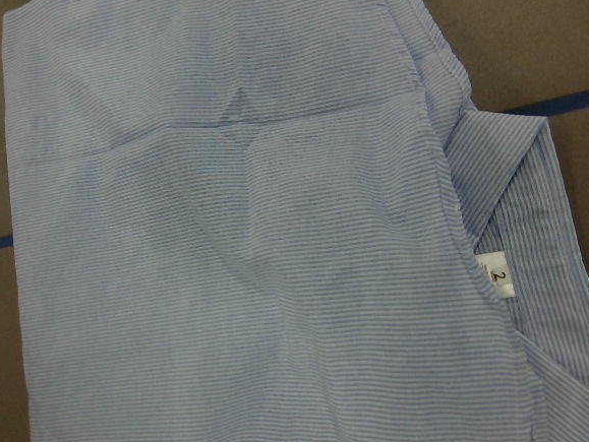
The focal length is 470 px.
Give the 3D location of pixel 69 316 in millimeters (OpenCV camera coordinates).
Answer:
(-165, 70, 344)

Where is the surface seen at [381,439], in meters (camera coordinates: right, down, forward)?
(0.045, 0.113, 0.245)

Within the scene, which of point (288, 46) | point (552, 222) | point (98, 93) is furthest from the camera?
point (98, 93)

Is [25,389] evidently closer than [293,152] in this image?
No

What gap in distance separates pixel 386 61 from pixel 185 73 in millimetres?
142

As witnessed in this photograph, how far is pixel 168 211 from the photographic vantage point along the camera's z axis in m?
0.324

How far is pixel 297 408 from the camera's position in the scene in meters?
0.285

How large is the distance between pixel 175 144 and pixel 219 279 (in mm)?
99

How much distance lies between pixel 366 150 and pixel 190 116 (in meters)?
0.130

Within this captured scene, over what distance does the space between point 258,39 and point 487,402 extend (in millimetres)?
260

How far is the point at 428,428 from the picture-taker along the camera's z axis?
0.775 ft

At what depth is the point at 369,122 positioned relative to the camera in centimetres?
28.5

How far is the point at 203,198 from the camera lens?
1.015 ft

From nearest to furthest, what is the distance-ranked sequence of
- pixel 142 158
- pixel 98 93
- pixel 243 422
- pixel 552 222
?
pixel 552 222 < pixel 243 422 < pixel 142 158 < pixel 98 93

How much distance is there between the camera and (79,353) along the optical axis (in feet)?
1.099

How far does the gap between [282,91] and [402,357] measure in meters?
0.182

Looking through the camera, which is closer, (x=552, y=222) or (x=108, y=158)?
(x=552, y=222)

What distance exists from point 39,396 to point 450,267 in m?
0.304

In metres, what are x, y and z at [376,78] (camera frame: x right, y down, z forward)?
(0.051, -0.089, 0.292)

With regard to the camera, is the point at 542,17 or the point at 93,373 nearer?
the point at 542,17

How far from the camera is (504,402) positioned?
0.743 ft

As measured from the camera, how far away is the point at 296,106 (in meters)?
0.307

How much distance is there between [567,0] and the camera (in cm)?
26.5
